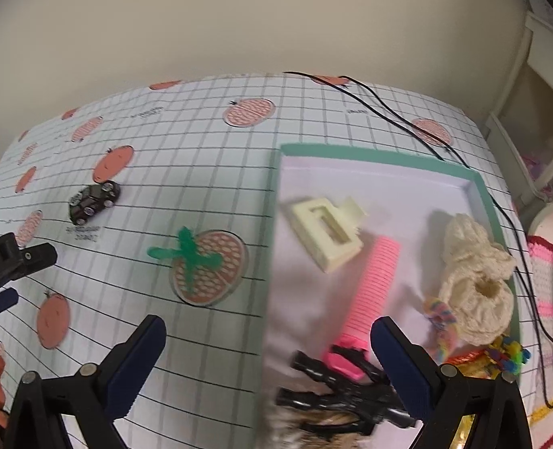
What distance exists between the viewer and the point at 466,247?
157 millimetres

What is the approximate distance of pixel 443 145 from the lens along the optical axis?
0.900 ft

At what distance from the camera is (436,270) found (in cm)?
18.8

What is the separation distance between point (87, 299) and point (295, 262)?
0.21 meters

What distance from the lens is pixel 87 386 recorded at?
46mm

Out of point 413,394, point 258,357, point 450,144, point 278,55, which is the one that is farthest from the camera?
point 278,55

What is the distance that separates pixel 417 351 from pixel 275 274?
13.4 cm

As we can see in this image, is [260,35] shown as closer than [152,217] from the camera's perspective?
No

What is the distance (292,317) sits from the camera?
17.7cm

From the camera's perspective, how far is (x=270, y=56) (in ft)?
1.23

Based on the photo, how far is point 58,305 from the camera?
18.1 cm

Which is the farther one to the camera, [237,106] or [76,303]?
[237,106]

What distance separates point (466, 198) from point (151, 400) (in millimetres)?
376

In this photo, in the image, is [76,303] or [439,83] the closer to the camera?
[76,303]

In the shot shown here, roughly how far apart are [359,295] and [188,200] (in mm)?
181

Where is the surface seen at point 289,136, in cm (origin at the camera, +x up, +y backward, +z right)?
(10.3, -27.8, 1.6)

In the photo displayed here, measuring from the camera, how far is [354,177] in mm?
240

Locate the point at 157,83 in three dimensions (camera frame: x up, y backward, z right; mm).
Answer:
(300, -410, -241)

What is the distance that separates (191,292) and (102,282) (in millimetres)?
101

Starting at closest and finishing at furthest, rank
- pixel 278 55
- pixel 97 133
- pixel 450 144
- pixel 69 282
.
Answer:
pixel 69 282
pixel 450 144
pixel 97 133
pixel 278 55

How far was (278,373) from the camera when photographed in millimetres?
155

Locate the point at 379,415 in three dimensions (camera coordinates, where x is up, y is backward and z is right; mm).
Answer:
(-108, -102, 62)

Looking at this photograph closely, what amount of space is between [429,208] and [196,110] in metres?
0.33
